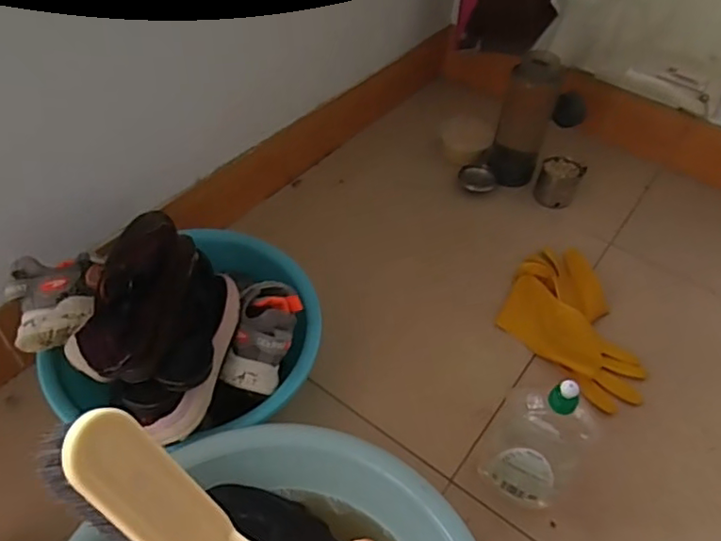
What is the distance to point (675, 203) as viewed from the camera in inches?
49.30

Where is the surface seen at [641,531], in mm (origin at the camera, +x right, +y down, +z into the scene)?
(383, 356, 802)

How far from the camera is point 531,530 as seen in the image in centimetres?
79.0

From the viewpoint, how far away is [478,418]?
906 mm

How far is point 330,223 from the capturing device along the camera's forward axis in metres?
1.212

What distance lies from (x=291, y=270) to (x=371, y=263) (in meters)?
0.297

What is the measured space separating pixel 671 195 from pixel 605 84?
1.157ft

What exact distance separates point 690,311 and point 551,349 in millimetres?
349

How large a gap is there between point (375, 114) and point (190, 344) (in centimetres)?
84.0

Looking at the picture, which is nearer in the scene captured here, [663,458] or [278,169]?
[663,458]

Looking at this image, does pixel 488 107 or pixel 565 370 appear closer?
pixel 565 370

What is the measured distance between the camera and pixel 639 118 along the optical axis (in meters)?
1.445

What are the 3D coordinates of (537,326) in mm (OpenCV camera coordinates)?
(301, 95, 999)

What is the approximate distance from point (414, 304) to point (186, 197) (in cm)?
44.5

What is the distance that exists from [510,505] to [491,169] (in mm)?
762

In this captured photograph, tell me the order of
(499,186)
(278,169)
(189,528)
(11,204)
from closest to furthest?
(189,528) < (11,204) < (278,169) < (499,186)

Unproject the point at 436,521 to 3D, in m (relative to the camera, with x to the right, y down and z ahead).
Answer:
(0.080, 0.264, 0.618)

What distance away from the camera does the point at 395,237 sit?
1183 mm

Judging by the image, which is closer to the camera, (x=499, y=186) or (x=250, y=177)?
(x=250, y=177)

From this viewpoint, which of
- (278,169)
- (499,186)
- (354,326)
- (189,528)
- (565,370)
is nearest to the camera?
(189,528)

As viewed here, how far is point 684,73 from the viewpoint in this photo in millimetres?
1319

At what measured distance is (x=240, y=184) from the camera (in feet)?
3.643

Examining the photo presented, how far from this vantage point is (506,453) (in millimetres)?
736
